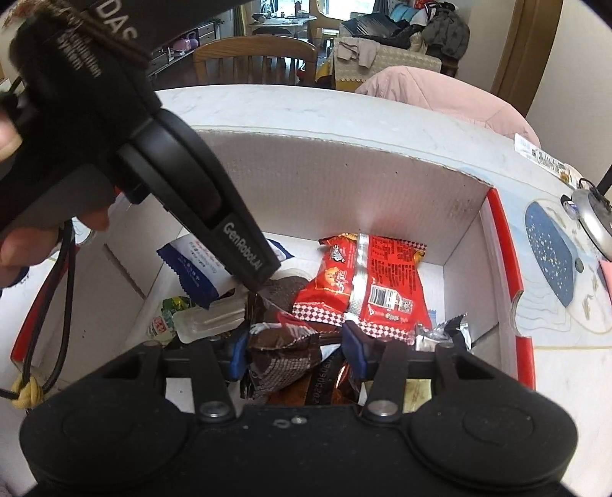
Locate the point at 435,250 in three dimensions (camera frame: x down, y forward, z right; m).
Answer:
(-0.009, 0.243, 0.125)

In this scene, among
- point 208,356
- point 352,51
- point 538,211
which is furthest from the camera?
point 352,51

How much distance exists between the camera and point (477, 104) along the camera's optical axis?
1.658ft

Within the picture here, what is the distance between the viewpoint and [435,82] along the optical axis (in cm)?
54.6

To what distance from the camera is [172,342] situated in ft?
0.621

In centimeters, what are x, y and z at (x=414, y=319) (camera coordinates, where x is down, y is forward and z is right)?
(4.0, 18.4, 7.8)

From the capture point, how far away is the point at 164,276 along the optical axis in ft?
0.806

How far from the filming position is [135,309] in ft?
0.708

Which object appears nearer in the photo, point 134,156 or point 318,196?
point 134,156

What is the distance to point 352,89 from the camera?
1637 mm

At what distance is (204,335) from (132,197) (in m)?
0.117

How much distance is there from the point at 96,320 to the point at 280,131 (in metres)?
0.348

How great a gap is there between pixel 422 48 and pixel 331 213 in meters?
1.893

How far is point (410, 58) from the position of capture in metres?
1.339

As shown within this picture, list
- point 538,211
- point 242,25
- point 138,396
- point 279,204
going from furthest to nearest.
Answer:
1. point 242,25
2. point 538,211
3. point 279,204
4. point 138,396

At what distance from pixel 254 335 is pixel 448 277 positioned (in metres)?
0.194

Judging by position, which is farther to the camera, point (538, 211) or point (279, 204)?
point (538, 211)

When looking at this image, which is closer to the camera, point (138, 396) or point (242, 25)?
point (138, 396)

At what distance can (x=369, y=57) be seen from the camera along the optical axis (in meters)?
1.395

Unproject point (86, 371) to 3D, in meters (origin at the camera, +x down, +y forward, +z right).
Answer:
(0.082, 0.155, -0.158)

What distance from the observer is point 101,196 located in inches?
3.57

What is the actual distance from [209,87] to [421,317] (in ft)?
1.957

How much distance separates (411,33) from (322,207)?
1.964m
